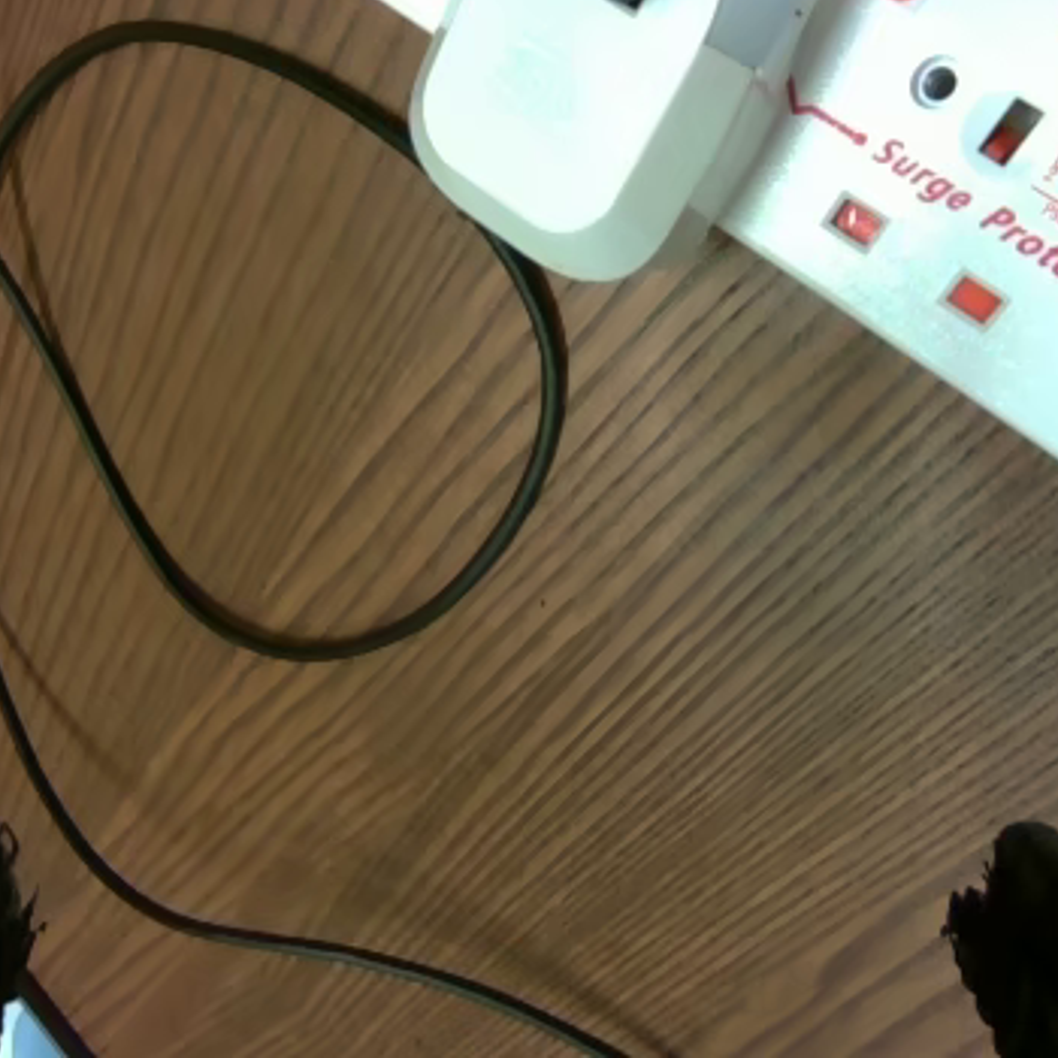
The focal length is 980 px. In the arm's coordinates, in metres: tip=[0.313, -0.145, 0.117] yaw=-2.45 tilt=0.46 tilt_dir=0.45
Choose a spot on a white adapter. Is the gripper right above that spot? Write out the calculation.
White adapter: at (569, 107)
Spot straight below the gripper: (782, 507)
Offset right in the image ≈ -0.024 m
Offset up in the image ≈ 0.073 m
Image right, in the arm's axes = (cos(yaw), sin(yaw)) = (cos(-2.45), sin(-2.45)) = (-0.770, -0.638)
Image up, in the arm's axes = (-sin(yaw), cos(yaw)) = (0.638, -0.770)
Move = offset right × image right + offset up × image up = -0.024 × (-0.770, -0.638) + 0.073 × (0.638, -0.770) = (0.065, -0.041) m
Goal = tip + move = (0.313, -0.145) + (0.065, -0.041) = (0.378, -0.186) m
Distance to move = √(0.065² + (-0.041)²) = 0.077 m
Lined up (within 0.02 m)? 0.077 ≥ 0.02, so no
